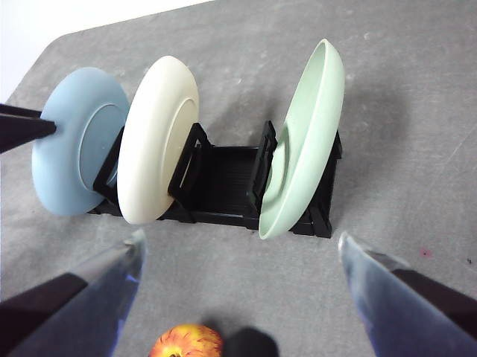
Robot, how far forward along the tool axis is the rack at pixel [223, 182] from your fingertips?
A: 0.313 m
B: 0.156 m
A
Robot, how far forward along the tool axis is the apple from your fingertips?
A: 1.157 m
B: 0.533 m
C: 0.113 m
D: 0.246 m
C
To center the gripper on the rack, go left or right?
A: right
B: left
B
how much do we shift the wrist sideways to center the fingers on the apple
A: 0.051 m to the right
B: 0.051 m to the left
B
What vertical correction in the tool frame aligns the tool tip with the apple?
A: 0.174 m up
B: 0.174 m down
B
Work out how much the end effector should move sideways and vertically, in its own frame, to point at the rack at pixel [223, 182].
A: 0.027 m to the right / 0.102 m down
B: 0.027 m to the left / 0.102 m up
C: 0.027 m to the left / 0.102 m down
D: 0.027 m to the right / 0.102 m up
C
